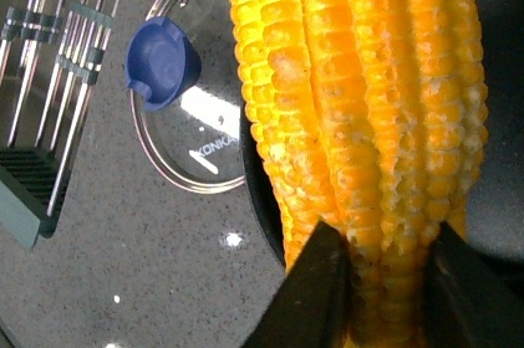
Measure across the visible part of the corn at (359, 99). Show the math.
True span ~ 4.5 cm
Endpoints: (246, 110), (486, 88)
Span in the image = sqrt((486 - 246)**2 + (110 - 88)**2) = 241 px
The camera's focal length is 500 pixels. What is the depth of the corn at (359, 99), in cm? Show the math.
Distance = focal length * true span / span in the image = 500 * 4.5 / 241 = 9.3 cm
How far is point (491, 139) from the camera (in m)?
0.241
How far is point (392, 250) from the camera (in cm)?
8.6
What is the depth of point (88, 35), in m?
0.471
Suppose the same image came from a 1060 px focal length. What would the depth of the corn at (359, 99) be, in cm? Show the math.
Distance = focal length * true span / span in the image = 1060 * 4.5 / 241 = 19.8 cm
